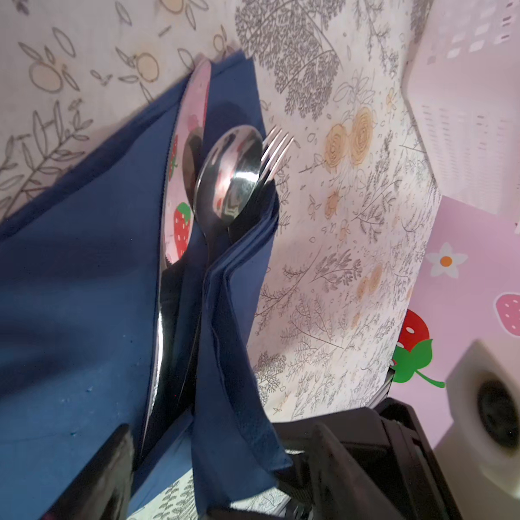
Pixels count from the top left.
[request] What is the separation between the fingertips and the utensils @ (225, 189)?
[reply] 0.089 meters
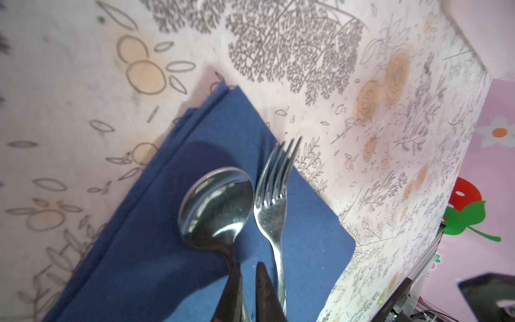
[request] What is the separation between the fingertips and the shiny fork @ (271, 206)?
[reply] 0.034 meters
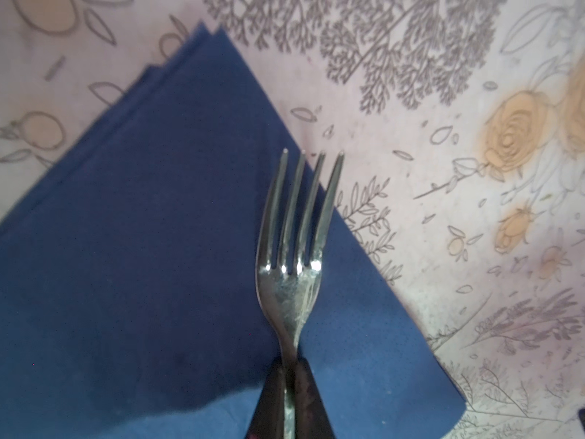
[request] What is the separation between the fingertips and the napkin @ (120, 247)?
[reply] 0.071 meters
